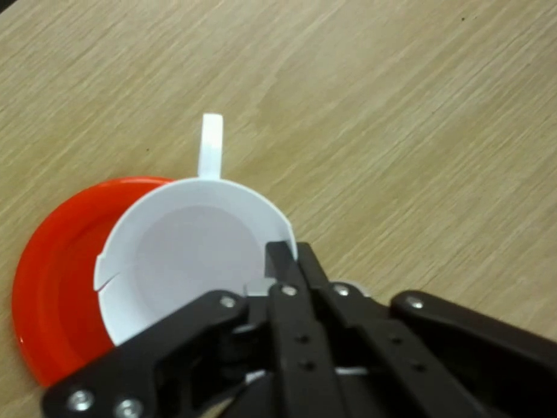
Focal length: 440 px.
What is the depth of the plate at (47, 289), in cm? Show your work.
Physical size ≈ 11.6 cm
Edges: (36, 381), (111, 179)
Size in the image = √((111 − 36)² + (381 − 179)²) = 215 px
Distance = focal length × physical size ÷ size in the image = 440 × 11.6 ÷ 215 = 23.7 cm
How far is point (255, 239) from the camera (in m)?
0.182
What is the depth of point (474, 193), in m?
0.285
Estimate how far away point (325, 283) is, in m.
0.134
